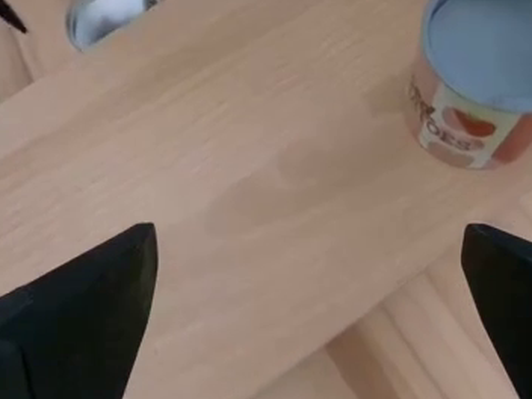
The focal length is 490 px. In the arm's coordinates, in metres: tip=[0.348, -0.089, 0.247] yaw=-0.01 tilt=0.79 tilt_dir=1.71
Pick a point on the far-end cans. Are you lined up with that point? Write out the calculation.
Far-end cans: at (510, 55)
Spot straight below the gripper: (332, 305)
Offset right in the picture ≈ 0.073 m
Offset up in the picture ≈ 0.084 m
Picture right, in the arm's axes = (cos(yaw), sin(yaw)) = (cos(-0.01), sin(-0.01)) = (1.000, -0.010)
Picture up, in the arm's axes = (-sin(yaw), cos(yaw)) = (0.010, 1.000)
Move = offset right × picture right + offset up × picture up = 0.073 × (1.000, -0.010) + 0.084 × (0.010, 1.000) = (0.074, 0.083) m
Goal = tip + move = (0.348, -0.089) + (0.074, 0.083) = (0.422, -0.006) m
Length of the move = √(0.074² + 0.083²) = 0.111 m
Lined up (within 0.02 m)? 0.111 ≥ 0.02, so no
